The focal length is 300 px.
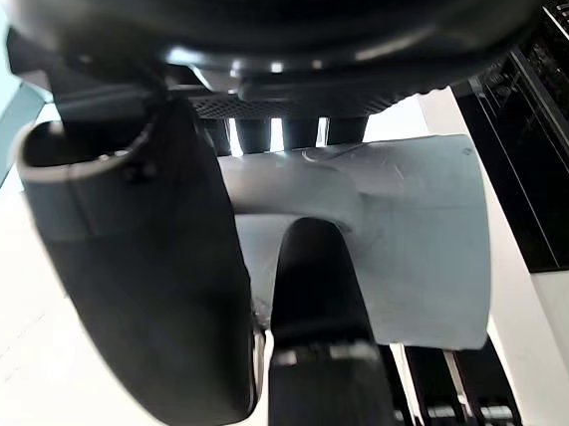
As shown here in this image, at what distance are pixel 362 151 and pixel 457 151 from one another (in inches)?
1.11

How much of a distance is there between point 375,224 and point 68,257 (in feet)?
0.24

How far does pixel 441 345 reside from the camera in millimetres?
98

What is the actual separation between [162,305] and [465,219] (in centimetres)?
8.1

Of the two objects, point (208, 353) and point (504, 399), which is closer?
point (208, 353)

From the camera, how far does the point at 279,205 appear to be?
0.09 m

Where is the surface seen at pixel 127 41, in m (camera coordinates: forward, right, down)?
(0.044, -0.024, -0.026)

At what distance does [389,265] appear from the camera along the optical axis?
0.09 metres

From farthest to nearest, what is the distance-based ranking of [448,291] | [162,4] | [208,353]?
1. [448,291]
2. [208,353]
3. [162,4]

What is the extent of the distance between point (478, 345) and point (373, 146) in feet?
0.23

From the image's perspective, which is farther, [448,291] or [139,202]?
[448,291]

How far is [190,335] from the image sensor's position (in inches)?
2.43

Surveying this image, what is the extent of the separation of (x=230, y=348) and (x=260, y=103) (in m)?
0.06

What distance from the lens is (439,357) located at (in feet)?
0.38

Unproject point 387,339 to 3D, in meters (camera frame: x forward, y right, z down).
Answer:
(0.099, 0.033, 0.041)

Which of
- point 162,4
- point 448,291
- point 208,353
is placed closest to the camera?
point 162,4

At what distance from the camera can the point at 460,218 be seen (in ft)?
0.28

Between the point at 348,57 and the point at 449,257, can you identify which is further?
the point at 449,257

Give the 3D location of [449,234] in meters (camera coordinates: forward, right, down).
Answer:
(0.085, 0.046, 0.006)

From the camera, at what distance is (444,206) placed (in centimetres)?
8.6

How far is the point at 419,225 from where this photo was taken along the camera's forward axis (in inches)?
3.38

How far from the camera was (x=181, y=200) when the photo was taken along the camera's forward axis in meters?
0.05

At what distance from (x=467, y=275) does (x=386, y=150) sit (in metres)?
0.04
